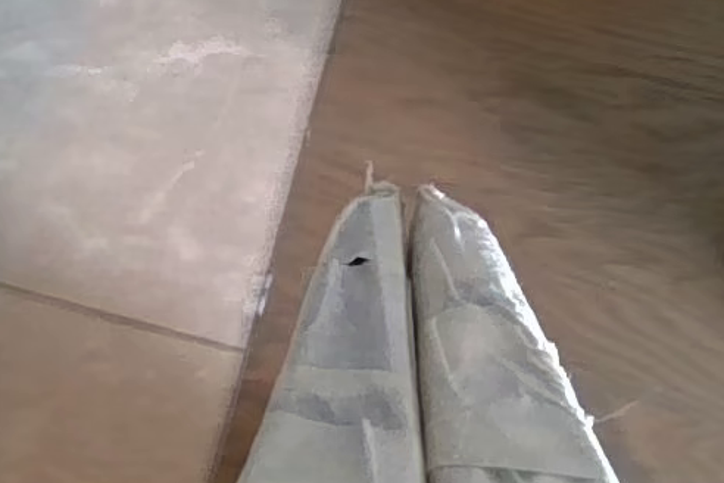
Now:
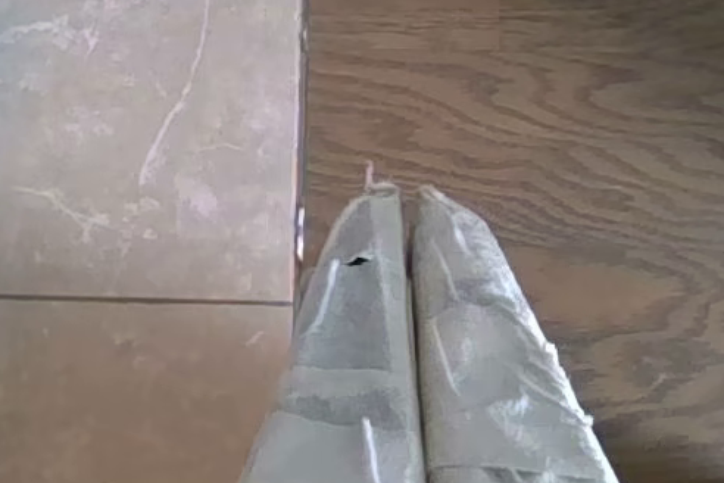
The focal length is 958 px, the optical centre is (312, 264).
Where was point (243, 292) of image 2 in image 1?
[203, 331]
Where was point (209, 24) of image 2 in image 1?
[229, 105]
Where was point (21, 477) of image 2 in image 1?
out of view
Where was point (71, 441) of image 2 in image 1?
[30, 419]
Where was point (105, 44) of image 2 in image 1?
[139, 99]
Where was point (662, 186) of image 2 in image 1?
[559, 328]
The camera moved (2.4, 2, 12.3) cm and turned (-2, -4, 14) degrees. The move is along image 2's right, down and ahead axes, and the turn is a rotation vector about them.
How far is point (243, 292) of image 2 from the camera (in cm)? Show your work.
In image 1: (203, 331)
Lens distortion: small
Without the rotation = (203, 331) rotated by (2, 4, -14) degrees = (285, 314)
Shift in x = 285 - 243 = 42 px
Pixels from centre = 285 - 312 = -27 px
Depth = (focal length × move right - pixels from centre × move ahead) / shift = (958 × 2.4 - (-27) × 12.3) / 42 = (2299.2 - (-332.1)) / 42 = 2631.3 / 42 = 62.7 cm
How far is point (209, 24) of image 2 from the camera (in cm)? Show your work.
In image 1: (229, 105)
Lens distortion: small
Without the rotation = (229, 105) rotated by (2, 4, -14) degrees = (255, 88)
Shift in y = 88 - 24 = 64 px
Pixels from centre = 88 - 264 = -176 px
Depth = (focal length × move down - pixels from centre × move ahead) / shift = (958 × 2 - (-176) × 12.3) / 64 = (1916 - (-2164.8)) / 64 = 4080.8 / 64 = 63.8 cm
